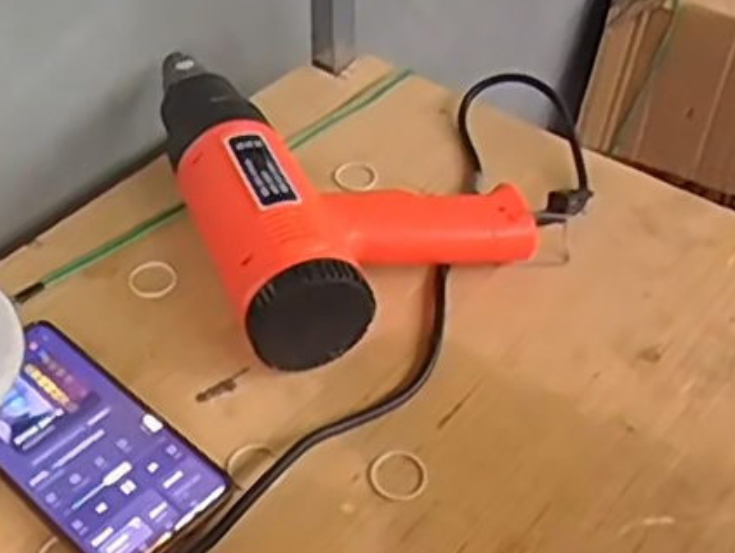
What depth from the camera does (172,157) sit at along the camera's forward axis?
658 mm

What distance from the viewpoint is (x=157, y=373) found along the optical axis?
1.877ft

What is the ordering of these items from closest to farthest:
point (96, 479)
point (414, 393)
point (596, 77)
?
1. point (96, 479)
2. point (414, 393)
3. point (596, 77)

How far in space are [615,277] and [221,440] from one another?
26.5 cm

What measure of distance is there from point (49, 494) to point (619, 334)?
0.33m

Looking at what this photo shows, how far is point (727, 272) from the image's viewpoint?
0.64m

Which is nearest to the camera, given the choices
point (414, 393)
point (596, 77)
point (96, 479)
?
point (96, 479)

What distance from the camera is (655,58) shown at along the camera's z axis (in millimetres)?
1393

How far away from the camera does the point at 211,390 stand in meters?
0.56

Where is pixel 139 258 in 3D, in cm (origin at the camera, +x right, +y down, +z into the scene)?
(-14.3, -1.1, 63.8)

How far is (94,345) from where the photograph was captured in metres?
0.59

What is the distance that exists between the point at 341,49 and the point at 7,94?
10.49 inches

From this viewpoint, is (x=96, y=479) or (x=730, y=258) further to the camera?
(x=730, y=258)

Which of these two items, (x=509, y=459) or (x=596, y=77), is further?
(x=596, y=77)

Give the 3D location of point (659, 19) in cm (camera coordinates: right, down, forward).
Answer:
(39.4, -34.7, 138.6)

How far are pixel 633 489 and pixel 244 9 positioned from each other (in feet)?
1.65

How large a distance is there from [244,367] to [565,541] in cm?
19.4

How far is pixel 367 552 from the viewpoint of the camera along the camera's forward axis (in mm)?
496

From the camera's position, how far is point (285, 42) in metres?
0.88

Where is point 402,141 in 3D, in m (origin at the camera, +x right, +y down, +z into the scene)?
(0.024, -0.092, 0.701)

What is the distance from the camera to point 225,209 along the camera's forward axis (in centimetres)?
58.4

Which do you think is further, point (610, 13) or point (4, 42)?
point (610, 13)

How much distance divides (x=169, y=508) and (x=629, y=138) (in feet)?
3.58
